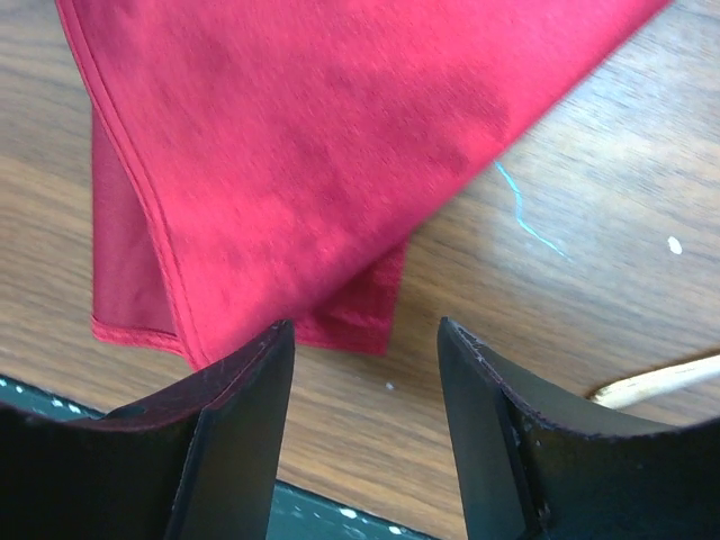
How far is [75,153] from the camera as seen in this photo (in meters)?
0.155

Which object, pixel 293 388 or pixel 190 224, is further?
pixel 293 388

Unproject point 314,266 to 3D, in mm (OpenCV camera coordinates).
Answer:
(-19, -4, 151)

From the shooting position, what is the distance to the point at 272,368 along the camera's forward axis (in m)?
0.119

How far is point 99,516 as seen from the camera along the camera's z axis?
50 millimetres

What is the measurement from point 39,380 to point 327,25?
19.4cm

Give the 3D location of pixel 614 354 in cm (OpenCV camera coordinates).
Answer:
(9.0, 2.8, 16.0)

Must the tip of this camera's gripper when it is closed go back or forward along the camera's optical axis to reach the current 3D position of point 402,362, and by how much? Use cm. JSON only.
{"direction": "forward", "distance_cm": 2.2}

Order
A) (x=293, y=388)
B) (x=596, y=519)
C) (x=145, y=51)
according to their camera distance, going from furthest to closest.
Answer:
1. (x=293, y=388)
2. (x=145, y=51)
3. (x=596, y=519)

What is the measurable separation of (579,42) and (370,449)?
166mm

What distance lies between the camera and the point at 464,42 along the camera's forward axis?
128 mm

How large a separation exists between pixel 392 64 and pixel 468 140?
0.105 ft

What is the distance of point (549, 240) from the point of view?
14.8 centimetres

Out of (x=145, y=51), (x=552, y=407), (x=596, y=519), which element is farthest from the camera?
(x=145, y=51)

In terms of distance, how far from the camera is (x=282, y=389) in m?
0.133

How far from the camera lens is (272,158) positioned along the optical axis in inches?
5.61

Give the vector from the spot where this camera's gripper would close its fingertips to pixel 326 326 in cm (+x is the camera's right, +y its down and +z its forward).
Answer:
(-1.5, 0.1, 1.8)

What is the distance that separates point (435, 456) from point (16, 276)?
0.188 meters

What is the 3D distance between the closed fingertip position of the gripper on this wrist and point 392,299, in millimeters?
19

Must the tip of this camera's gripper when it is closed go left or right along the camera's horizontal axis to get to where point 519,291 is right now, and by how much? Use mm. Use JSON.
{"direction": "right", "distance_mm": 54}

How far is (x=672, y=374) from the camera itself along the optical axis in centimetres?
15.9

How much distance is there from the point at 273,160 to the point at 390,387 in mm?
97

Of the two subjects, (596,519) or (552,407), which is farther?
(552,407)

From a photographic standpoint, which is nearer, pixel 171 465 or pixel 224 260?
pixel 171 465

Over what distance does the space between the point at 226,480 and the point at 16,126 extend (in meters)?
0.152

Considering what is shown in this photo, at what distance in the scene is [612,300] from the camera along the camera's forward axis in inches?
6.02

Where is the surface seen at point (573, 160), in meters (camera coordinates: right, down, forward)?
(0.064, -0.036, 0.137)
